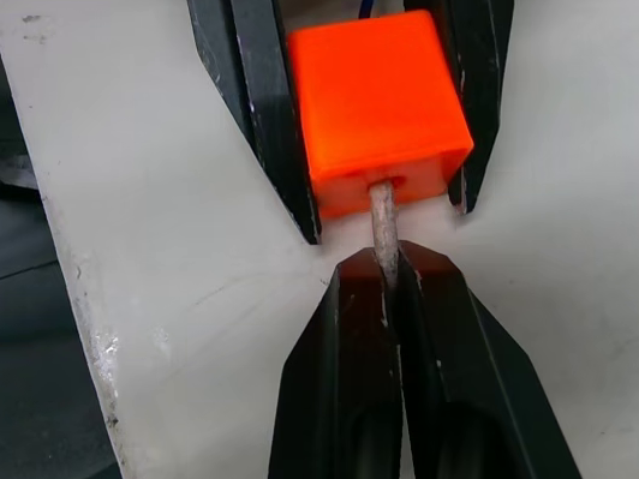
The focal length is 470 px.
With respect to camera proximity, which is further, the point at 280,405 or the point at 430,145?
the point at 430,145

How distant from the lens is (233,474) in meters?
0.10

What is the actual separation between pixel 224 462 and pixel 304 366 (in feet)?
0.15

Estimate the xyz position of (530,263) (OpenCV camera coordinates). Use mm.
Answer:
(47, 5, 102)

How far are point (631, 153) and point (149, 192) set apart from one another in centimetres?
11.2

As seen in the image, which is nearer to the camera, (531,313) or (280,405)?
(280,405)

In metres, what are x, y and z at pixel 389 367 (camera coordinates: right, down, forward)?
(0.009, 0.017, 0.063)

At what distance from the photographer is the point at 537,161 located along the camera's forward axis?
0.10 metres

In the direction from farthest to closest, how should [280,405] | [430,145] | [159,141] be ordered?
[159,141] > [430,145] > [280,405]

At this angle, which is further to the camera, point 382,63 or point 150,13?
point 150,13

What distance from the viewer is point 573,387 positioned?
9.7 centimetres

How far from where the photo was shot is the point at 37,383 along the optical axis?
0.852ft

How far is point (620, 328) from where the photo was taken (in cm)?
9.9

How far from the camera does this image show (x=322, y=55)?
0.09 m

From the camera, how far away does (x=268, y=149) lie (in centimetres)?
9.2

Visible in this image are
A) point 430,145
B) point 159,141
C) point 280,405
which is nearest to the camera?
point 280,405

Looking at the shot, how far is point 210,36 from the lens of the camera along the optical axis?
8.7cm

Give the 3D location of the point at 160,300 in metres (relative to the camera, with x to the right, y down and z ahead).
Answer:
(-0.034, 0.013, 0.103)

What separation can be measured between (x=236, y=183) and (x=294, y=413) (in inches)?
2.38

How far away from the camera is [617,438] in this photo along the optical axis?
9.4 centimetres

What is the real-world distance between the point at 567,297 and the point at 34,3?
0.490 ft

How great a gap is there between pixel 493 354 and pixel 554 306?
1.76 inches

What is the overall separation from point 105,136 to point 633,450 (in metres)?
0.14
